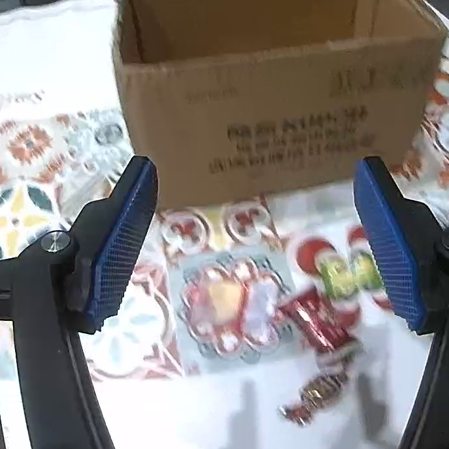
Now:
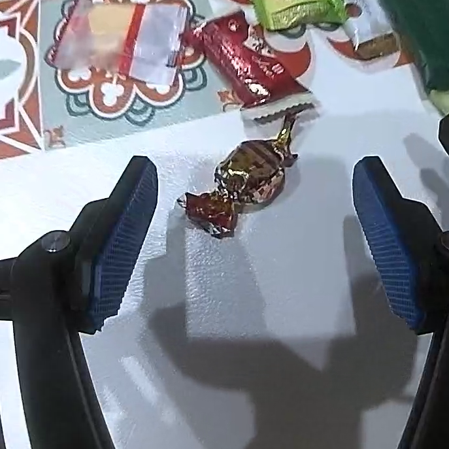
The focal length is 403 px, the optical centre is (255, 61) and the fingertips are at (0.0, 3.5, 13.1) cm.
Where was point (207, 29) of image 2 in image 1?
[294, 306]
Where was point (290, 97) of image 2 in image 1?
[347, 344]
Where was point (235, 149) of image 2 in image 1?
[312, 379]
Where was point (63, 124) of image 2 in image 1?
[198, 362]
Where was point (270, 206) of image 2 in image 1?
[333, 408]
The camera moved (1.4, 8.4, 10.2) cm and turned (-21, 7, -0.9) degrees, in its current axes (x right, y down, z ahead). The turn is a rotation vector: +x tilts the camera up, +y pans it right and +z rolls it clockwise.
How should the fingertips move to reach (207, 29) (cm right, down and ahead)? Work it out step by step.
In image 1: (294, 306)
Lens distortion: too large to triangulate
Depth ~ 17.7 cm
Right of the camera = (x - centre x) * depth / focal length = (207 - 255) * 17.7 / 403 = -2.1 cm
Down from the camera = (y - centre y) * depth / focal length = (29 - 61) * 17.7 / 403 = -1.4 cm
Offset = (right, down, depth) - fingertips = (-2.1, -1.4, 17.7) - (0.0, 3.5, 13.1) = (-2.1, -4.9, 4.6) cm
Between the fingers? no
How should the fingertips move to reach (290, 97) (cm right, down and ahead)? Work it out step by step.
In image 1: (347, 344)
Lens distortion: too large to triangulate
Depth ~ 16.6 cm
Right of the camera = (x - centre x) * depth / focal length = (290 - 255) * 16.6 / 403 = 1.4 cm
Down from the camera = (y - centre y) * depth / focal length = (97 - 61) * 16.6 / 403 = 1.5 cm
Offset = (right, down, depth) - fingertips = (1.4, 1.5, 16.6) - (0.0, 3.5, 13.1) = (1.4, -2.0, 3.5) cm
Between the fingers? no
